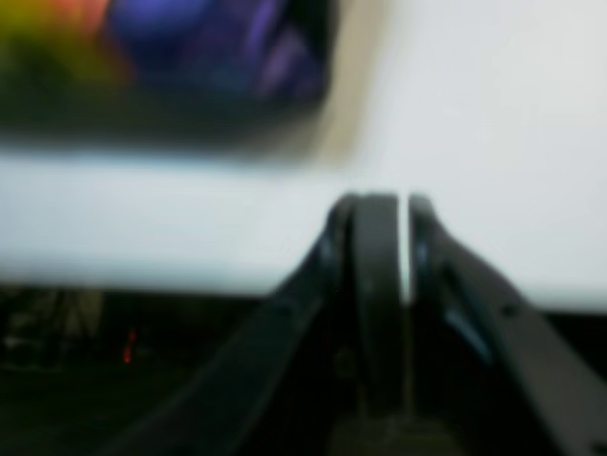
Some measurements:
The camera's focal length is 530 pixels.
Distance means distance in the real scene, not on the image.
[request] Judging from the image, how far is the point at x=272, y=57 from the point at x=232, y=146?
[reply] My estimate is 0.030m.
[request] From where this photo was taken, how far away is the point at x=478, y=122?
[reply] It's 0.166m away.
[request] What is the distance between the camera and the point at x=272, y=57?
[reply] Maybe 0.170m.
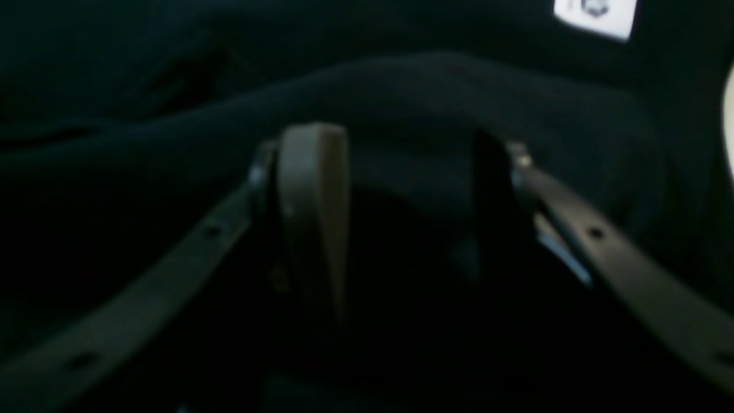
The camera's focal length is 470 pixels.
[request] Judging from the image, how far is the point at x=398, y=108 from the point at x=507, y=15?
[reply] My estimate is 0.069m.
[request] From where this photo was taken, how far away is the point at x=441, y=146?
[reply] It's 0.127m away.
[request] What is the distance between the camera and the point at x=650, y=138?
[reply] Maybe 0.138m.
